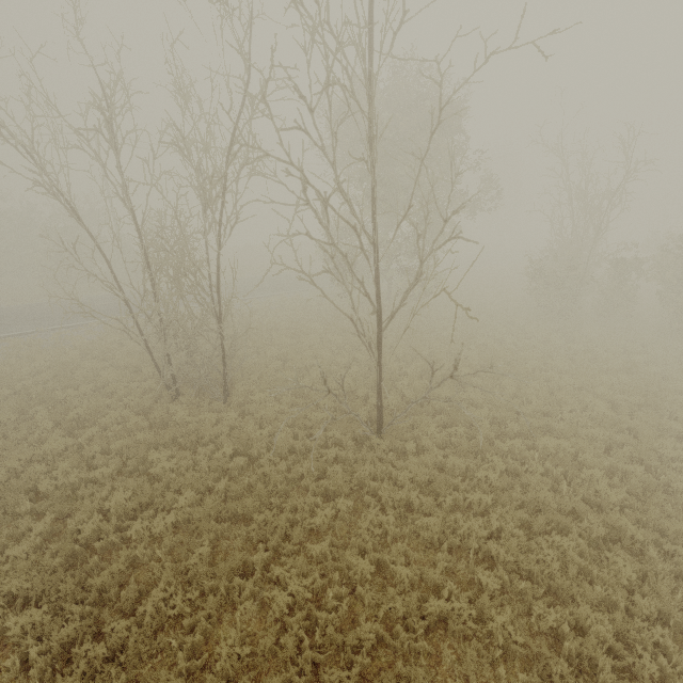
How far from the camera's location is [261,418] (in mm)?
11852

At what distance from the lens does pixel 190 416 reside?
11195mm

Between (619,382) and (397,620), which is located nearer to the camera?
(397,620)

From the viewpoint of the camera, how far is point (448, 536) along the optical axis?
7496mm

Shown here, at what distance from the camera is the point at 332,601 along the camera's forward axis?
618 cm

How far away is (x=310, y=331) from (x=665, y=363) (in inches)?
652

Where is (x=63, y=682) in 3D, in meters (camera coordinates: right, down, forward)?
(-3.96, 4.85, 4.86)

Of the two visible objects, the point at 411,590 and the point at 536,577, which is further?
the point at 536,577

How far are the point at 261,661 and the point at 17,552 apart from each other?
551cm

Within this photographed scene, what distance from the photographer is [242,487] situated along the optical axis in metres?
8.83

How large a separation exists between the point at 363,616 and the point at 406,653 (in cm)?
85

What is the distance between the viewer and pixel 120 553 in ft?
22.9

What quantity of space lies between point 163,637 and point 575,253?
23152 mm

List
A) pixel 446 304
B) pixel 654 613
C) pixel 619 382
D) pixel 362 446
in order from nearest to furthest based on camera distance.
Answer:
pixel 654 613 < pixel 362 446 < pixel 619 382 < pixel 446 304

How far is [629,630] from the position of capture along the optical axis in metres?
5.94

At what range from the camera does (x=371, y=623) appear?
5.79 m

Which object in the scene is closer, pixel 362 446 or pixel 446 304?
pixel 362 446

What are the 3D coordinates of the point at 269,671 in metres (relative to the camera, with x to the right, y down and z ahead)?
(-1.16, 5.33, 5.51)

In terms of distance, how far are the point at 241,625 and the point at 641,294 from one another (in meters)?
32.5

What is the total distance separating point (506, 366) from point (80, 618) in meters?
15.0

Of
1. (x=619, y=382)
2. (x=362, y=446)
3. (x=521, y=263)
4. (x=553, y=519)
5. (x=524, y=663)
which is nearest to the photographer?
(x=524, y=663)
